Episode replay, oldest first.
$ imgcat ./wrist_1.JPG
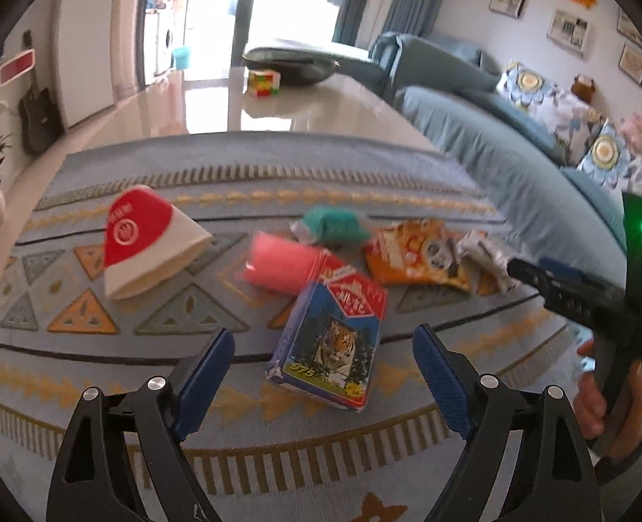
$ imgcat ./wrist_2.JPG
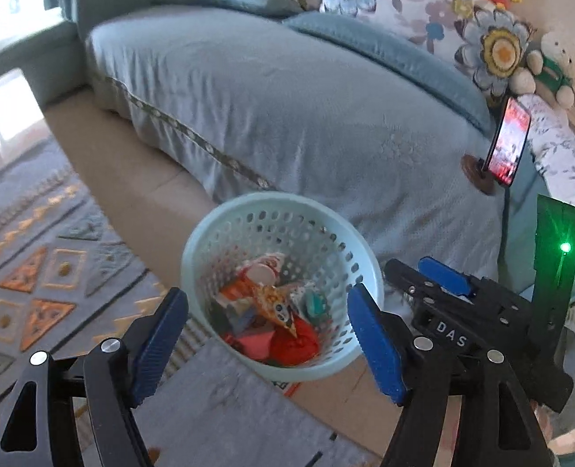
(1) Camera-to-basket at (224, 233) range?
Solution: Close to 39.0cm.
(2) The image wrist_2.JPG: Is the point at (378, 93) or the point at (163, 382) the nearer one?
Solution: The point at (163, 382), it seems.
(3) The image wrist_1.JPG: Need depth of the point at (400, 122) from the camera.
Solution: Depth: 51.1cm.
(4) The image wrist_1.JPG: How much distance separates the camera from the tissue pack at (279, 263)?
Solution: I'd estimate 17.8cm.
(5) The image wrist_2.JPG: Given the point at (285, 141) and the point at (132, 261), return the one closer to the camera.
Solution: Should be the point at (132, 261).
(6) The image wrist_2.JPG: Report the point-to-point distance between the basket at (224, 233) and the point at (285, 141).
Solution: ~22.1cm
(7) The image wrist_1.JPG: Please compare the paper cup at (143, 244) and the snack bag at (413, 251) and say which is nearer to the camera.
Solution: The paper cup is closer.
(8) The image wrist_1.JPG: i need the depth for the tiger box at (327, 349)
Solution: About 13.9cm from the camera.
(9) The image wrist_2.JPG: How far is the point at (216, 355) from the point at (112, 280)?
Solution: Looks like 12.0cm.
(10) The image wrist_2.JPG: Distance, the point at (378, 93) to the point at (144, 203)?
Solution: Just about 69.0cm.
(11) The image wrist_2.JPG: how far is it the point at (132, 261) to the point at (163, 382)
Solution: 11.7cm
